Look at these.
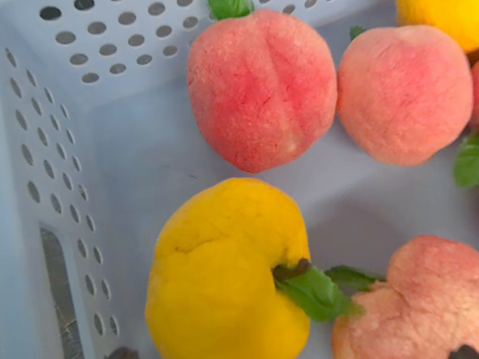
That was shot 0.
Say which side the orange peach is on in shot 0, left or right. right
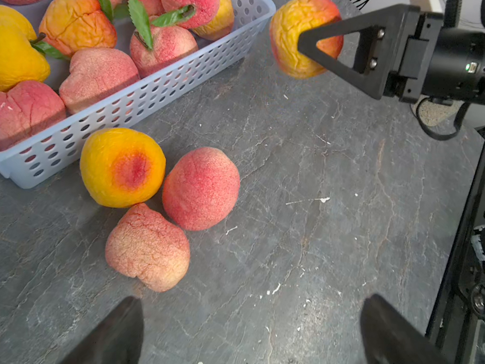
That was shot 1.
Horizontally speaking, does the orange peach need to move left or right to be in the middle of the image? right
